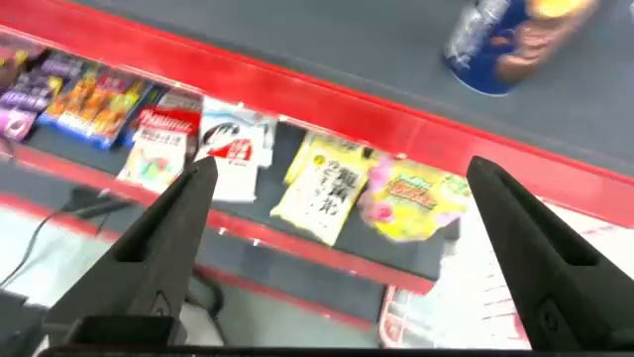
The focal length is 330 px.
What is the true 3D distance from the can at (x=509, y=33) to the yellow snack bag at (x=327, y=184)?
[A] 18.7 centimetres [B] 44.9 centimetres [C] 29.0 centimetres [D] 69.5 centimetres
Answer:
[B] 44.9 centimetres
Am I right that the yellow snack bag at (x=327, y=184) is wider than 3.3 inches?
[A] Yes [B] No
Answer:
[A] Yes
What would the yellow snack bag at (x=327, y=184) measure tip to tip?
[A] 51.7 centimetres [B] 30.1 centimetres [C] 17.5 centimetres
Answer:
[C] 17.5 centimetres
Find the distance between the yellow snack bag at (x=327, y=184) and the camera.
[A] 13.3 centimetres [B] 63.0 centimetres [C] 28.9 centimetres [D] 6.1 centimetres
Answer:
[B] 63.0 centimetres
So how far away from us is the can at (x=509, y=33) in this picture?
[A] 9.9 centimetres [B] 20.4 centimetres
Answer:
[B] 20.4 centimetres
